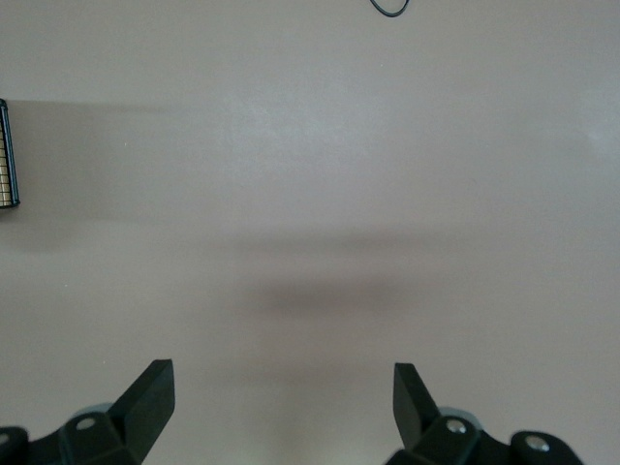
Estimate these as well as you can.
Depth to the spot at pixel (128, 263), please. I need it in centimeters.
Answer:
58.7 cm
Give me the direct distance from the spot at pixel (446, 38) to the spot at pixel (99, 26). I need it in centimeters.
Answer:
50.2 cm
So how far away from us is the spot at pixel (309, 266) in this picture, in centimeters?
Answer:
59.1 cm
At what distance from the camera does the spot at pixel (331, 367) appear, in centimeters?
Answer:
61.8 cm
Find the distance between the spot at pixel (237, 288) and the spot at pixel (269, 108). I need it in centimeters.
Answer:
28.1 cm
